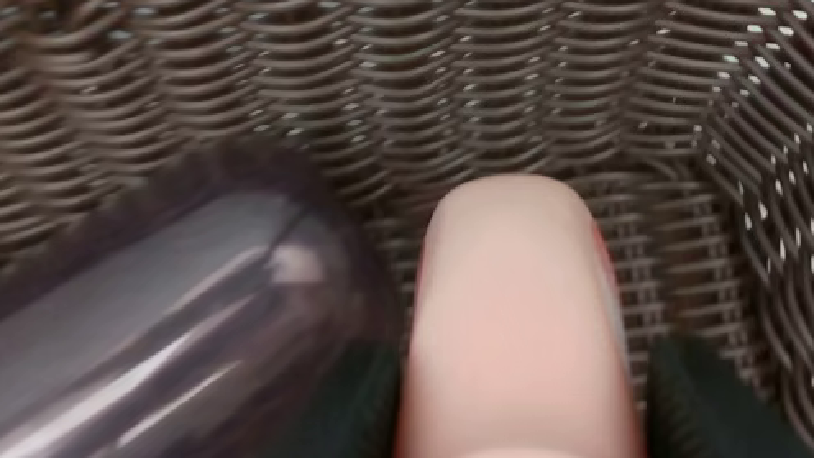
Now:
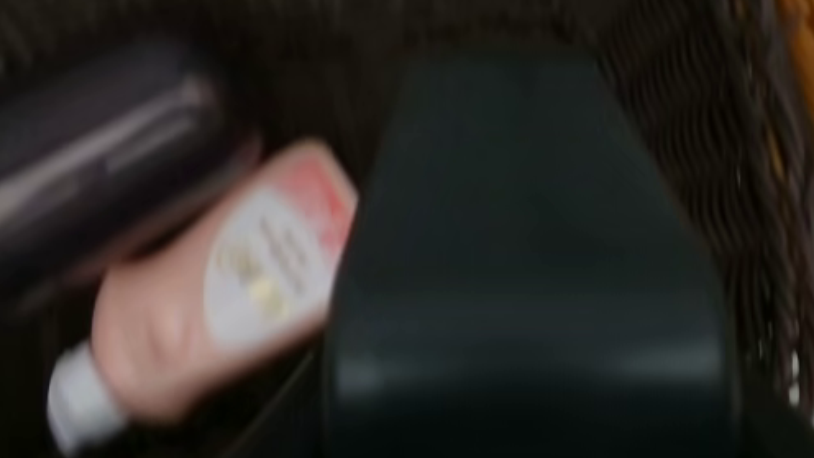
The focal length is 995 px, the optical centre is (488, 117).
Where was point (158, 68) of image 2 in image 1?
[123, 262]
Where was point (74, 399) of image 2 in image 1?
out of view
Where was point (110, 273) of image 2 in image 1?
out of view
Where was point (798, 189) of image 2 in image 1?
out of view
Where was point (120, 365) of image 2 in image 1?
out of view
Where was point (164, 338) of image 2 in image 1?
out of view
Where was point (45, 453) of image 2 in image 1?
out of view
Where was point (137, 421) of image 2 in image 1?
out of view
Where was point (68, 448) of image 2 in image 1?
out of view
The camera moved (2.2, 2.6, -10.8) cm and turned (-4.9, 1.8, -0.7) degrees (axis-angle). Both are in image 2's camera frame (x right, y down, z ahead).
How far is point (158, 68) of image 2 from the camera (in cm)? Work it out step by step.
In image 1: (123, 262)
Lens distortion: small
Corrected for the turn = (123, 262) rotated by (4.9, -1.8, 0.7) degrees = (89, 173)
Shift in y = 173 - 68 = 105 px
Pixels from centre = 173 - 117 = 56 px
Depth = (focal length × move down - pixels from centre × move ahead) / shift = (995 × 2.6 - 56 × (-10.8)) / 105 = (2587 - (-604.8)) / 105 = 3191.8 / 105 = 30.4 cm
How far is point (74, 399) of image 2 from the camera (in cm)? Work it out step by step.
In image 1: out of view, so can't triangulate
Estimated depth ≈ 30.9 cm
